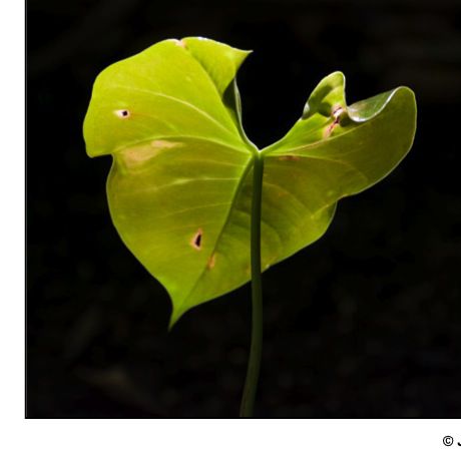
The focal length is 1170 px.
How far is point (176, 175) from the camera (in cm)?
70.8
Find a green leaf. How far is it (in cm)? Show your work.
Location: (216, 158)
Opposite edges: (90, 155), (406, 152)
Size in the image = sqrt((406 - 90)^2 + (155 - 152)^2) = 316 px
Actual size ≈ 18.6 cm
Distance from the camera = focal length * actual size / size in the image = 1170 * 18.6 / 316 = 68.9 cm
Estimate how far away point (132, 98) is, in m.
0.670
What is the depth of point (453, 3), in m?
1.042
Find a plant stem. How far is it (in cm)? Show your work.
Location: (256, 294)
Opposite edges: (250, 416), (258, 151)
Size in the image = sqrt((258 - 250)^2 + (416 - 151)^2) = 265 px
Actual size ≈ 14.5 cm
Distance from the camera = focal length * actual size / size in the image = 1170 * 14.5 / 265 = 64.0 cm
